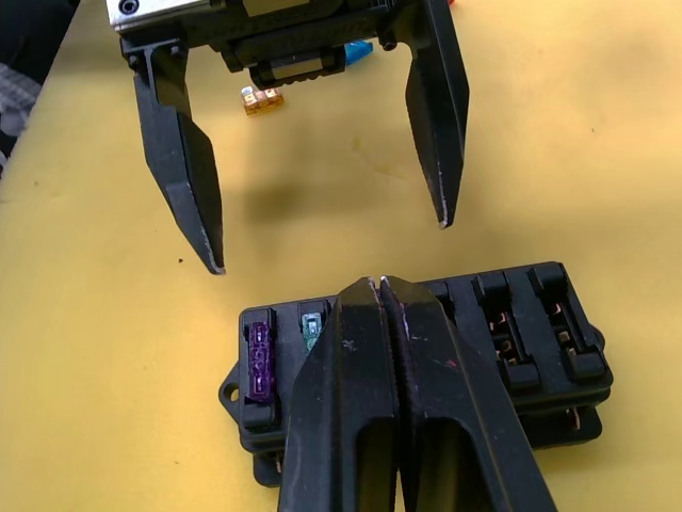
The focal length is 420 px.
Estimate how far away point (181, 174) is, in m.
0.122
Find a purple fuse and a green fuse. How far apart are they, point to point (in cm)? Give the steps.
Purple fuse: pixel (261, 352), depth ≈ 10.8 cm
Green fuse: pixel (311, 320), depth ≈ 11.3 cm
Difference across the image ≈ 1.5 cm
Depth difference = 11.3 − 10.8 = 0.5 cm
Distance = √(difference across the image² + depth difference²) = √(1.5² + 0.5²) = 1.6 cm
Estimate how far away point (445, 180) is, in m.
0.125
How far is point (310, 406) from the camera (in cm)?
6.1
